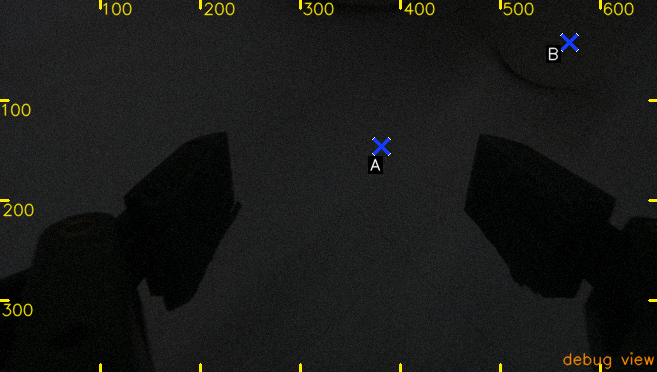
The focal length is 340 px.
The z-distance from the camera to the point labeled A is 17.7 cm.
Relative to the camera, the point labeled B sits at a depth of 16.9 cm.
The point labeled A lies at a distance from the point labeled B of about 10.8 cm.
